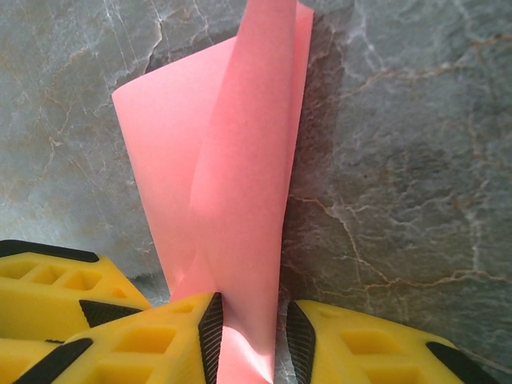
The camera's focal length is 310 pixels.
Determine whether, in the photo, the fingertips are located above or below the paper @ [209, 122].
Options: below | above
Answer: below
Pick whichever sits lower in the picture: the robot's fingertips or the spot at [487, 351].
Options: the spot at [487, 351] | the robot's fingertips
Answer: the spot at [487, 351]
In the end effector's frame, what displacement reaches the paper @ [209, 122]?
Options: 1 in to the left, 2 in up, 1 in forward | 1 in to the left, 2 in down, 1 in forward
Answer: 1 in to the left, 2 in up, 1 in forward
